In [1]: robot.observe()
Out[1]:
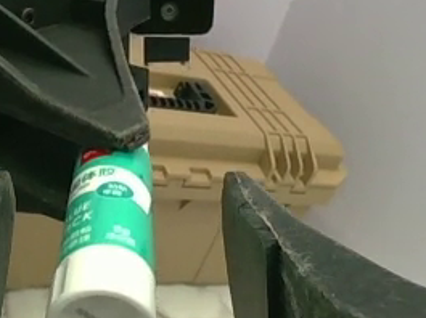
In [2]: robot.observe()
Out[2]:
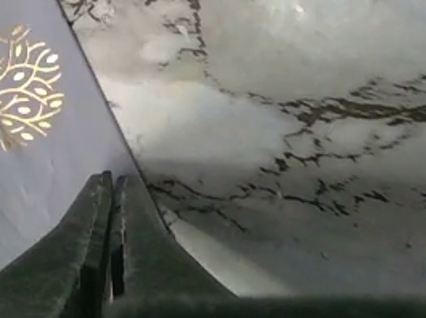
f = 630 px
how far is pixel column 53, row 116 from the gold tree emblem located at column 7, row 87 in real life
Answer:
about 18 mm
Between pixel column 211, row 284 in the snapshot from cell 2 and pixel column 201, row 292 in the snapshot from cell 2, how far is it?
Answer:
about 5 mm
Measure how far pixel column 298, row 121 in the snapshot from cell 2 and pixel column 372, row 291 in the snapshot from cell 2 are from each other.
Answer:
about 35 mm
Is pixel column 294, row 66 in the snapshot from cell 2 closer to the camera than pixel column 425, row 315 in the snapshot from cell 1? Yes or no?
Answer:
no
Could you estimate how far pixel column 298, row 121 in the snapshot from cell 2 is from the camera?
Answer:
about 116 mm
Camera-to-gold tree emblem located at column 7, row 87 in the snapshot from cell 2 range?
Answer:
about 165 mm
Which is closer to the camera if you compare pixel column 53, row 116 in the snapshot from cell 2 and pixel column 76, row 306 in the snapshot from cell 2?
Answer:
pixel column 76, row 306 in the snapshot from cell 2
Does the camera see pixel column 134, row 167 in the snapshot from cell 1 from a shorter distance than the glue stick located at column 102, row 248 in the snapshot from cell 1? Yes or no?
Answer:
no
